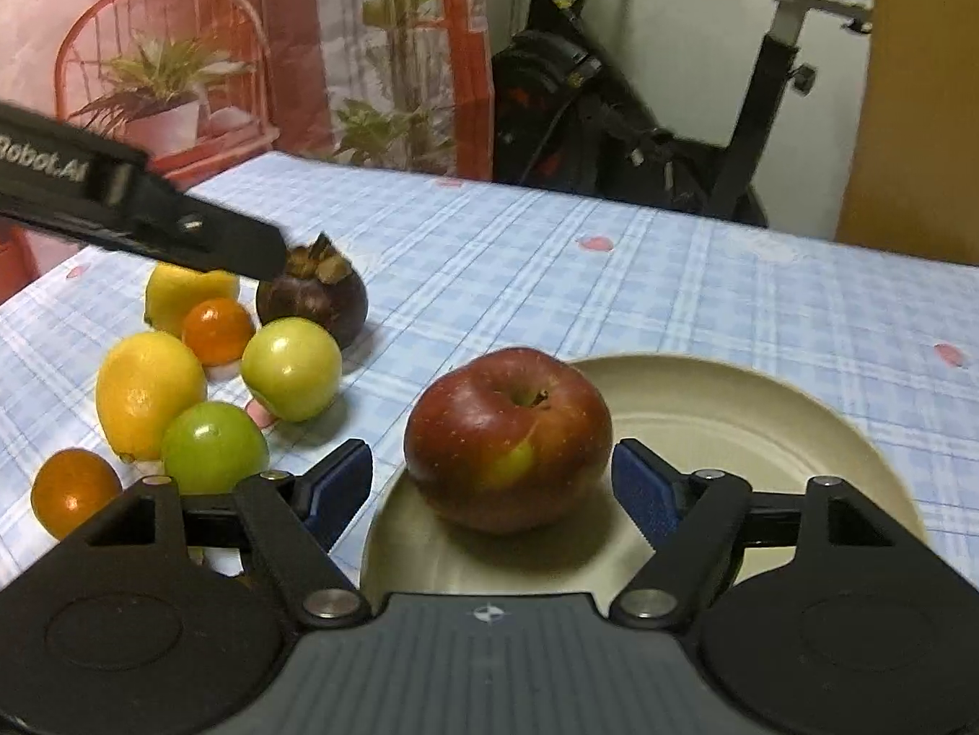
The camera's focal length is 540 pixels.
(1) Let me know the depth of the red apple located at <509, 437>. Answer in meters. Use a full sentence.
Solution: In camera coordinates, the red apple located at <509, 437> has a depth of 0.136 m.
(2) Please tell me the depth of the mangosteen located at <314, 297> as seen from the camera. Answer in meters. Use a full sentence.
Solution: Looking through the camera, the mangosteen located at <314, 297> is about 0.253 m away.
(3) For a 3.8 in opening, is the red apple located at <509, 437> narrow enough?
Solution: yep
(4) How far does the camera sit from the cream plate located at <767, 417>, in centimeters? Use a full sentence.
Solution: Measured from the camera, the cream plate located at <767, 417> is 20.2 cm away.
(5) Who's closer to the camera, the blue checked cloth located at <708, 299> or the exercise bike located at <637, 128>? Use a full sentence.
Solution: For the blue checked cloth located at <708, 299> versus the exercise bike located at <637, 128>, closer to the camera is the blue checked cloth.
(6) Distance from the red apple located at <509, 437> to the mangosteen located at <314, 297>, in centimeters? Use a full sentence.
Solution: The straight-line distance between the mangosteen located at <314, 297> and the red apple located at <509, 437> is 15.3 cm.
